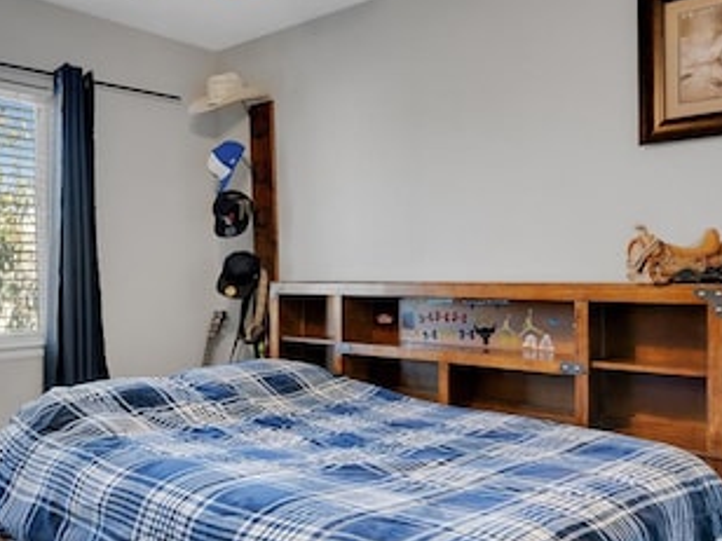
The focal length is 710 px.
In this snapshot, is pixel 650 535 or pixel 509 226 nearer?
pixel 650 535

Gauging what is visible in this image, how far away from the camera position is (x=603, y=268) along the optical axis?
2.81 meters

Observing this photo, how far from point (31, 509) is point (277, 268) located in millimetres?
2234

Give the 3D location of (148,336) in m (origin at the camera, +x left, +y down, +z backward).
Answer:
(1.18, 0.37, -3.90)

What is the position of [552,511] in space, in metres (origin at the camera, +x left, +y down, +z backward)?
(-0.41, 0.52, -1.51)

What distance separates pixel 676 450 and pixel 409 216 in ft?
5.67

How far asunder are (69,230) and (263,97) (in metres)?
1.31

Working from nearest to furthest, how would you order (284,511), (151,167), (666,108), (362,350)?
(284,511) → (666,108) → (362,350) → (151,167)

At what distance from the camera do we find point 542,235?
2977 mm

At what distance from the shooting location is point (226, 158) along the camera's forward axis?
4.13 metres

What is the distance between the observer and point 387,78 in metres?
3.51

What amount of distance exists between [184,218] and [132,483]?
8.06ft

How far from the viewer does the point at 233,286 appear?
4.03 metres

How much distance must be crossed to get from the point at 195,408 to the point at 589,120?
1.90 metres

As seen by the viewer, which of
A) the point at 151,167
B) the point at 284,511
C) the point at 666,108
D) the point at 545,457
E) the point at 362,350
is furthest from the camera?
the point at 151,167

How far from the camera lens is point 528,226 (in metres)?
3.02

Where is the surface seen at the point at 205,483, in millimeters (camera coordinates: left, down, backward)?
(385, 527, -1721)

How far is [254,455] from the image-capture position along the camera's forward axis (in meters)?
2.06

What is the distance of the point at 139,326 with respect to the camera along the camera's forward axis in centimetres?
385

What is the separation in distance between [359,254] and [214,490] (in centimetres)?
211

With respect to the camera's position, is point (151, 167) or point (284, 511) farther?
point (151, 167)

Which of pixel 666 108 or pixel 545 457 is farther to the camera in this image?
pixel 666 108

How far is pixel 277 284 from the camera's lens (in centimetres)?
359
